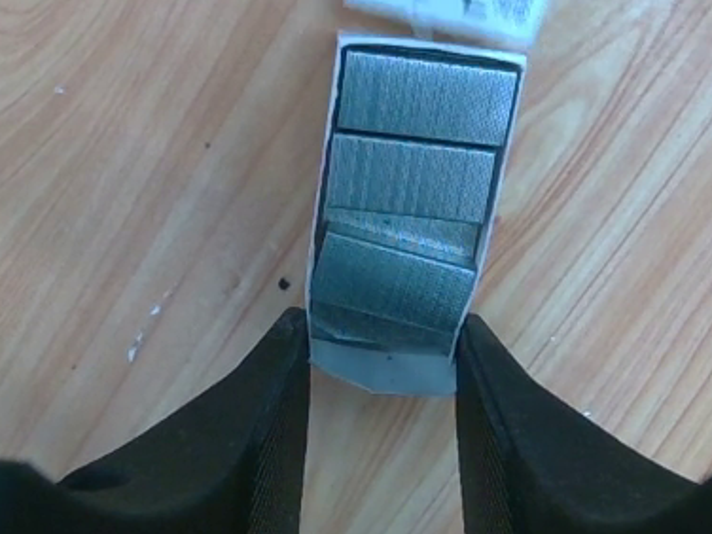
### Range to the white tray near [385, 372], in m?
Looks like 0.14 m.

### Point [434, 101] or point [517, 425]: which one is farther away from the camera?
Point [434, 101] is more distant.

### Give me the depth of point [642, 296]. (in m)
0.15 m, roughly.

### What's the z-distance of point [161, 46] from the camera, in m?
Roughly 0.14 m.

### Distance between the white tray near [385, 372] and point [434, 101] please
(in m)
Around 0.05 m, point to point.

